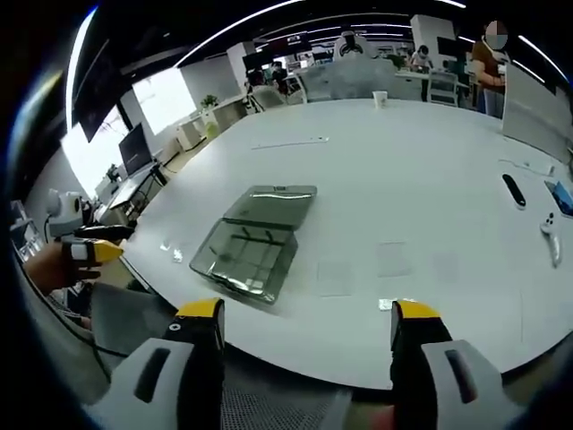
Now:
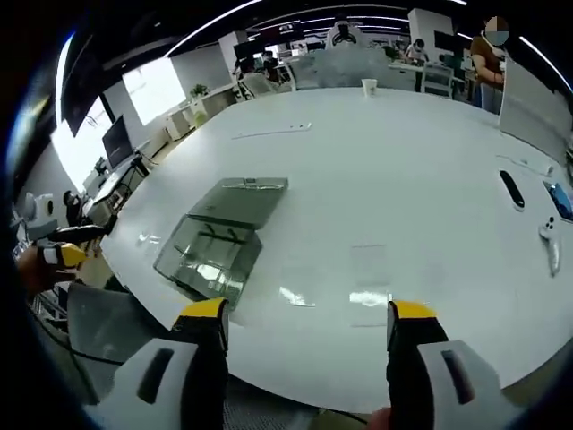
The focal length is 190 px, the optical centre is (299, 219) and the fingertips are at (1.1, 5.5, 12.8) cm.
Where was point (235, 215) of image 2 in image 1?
[273, 217]
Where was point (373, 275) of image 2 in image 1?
[396, 269]
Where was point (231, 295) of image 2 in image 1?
[271, 289]
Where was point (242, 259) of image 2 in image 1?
[281, 258]
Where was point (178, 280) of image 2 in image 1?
[220, 278]
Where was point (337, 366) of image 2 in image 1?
[371, 348]
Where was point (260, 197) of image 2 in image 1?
[292, 203]
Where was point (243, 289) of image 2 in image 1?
[282, 284]
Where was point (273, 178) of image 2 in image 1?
[302, 186]
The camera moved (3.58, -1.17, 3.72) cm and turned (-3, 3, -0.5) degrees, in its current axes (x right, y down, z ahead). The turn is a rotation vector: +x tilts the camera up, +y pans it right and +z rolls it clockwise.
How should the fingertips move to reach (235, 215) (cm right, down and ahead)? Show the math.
Match in image 1: (273, 217)
Lens distortion: small
Corrected for the turn = (273, 217) rotated by (3, -3, 0.5) degrees = (263, 207)
Disparity in x = 263 - 235 = 28 px
Pixels from centre = 263 - 299 = -36 px
Depth = (focal length × move right - pixels from centre × move ahead) / disparity = (190 × 3.58 - (-36) × 3.72) / 28 = (680.2 - (-133.92)) / 28 = 814.12 / 28 = 29.1 cm
Right of the camera ≈ -10.2 cm
Down from the camera ≈ -0.6 cm
From the fingertips = (right, down, depth) - fingertips = (-10.2, -0.6, 29.1) - (1.1, 5.5, 12.8) = (-11.3, -6.1, 16.3) cm
Would the fingertips close on that exact spot? no
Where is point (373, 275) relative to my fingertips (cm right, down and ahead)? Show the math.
Match in image 1: (396, 269)
Lens distortion: too large to triangulate
Depth by eye ≈ 21.4 cm
Right of the camera ≈ 9.0 cm
Down from the camera ≈ 6.9 cm
From the fingertips = (right, down, depth) - fingertips = (9.0, 6.9, 21.4) - (1.1, 5.5, 12.8) = (7.9, 1.4, 8.6) cm
Would the fingertips close on that exact spot? no
